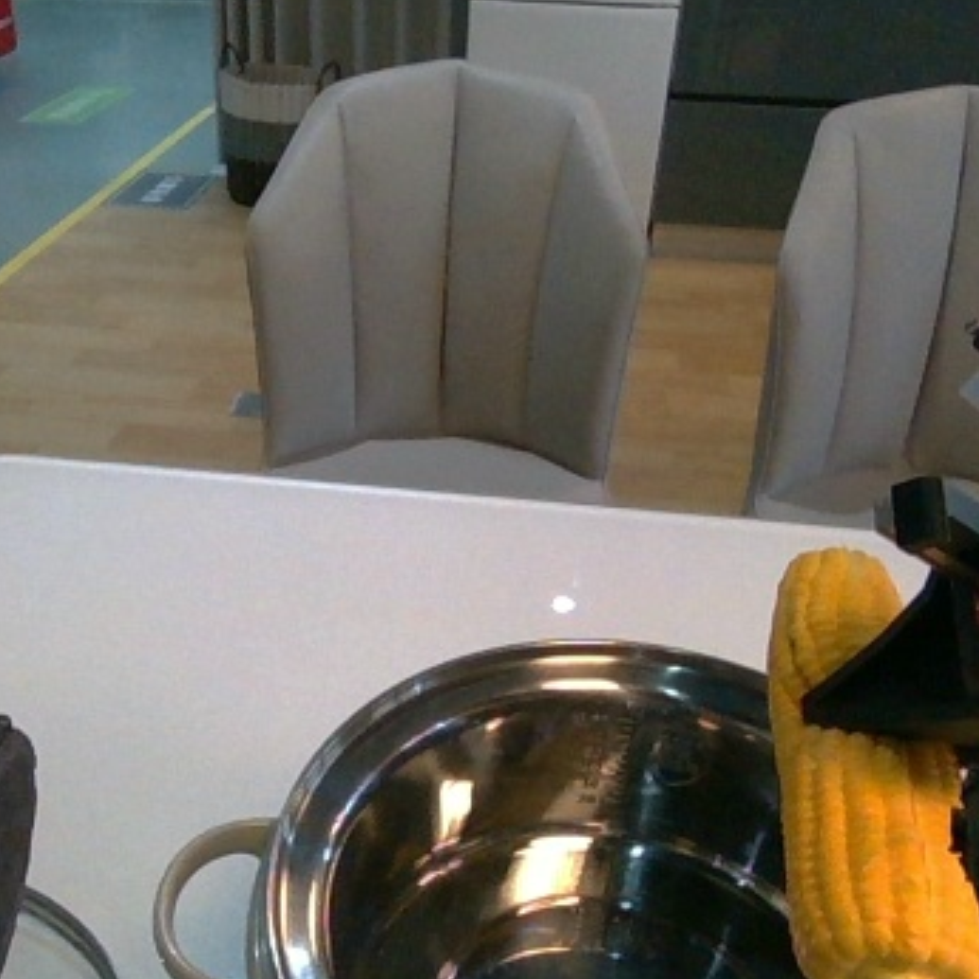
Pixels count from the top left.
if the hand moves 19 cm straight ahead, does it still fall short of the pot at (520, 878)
yep
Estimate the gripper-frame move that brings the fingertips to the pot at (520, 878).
right 0.044 m / down 0.278 m / forward 0.243 m
